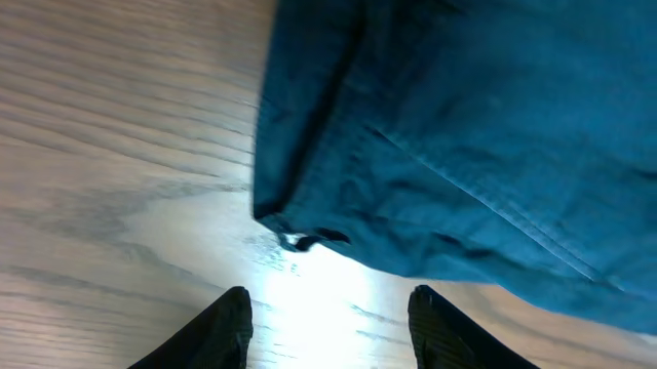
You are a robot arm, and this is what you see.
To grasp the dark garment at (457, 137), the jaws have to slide right.
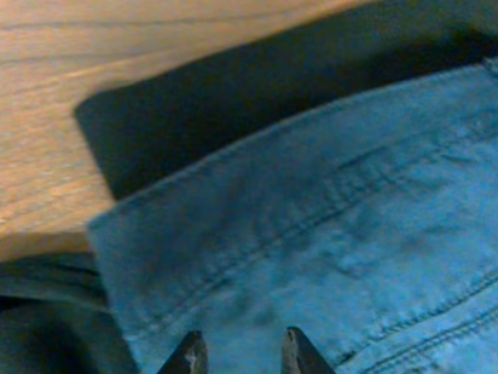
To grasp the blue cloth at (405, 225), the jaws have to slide right.
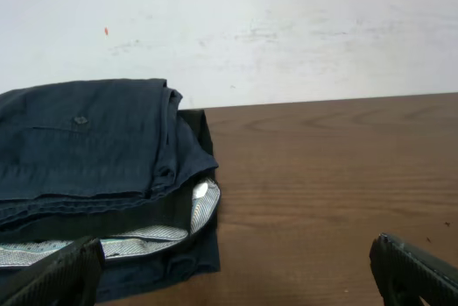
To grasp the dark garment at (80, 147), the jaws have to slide left.
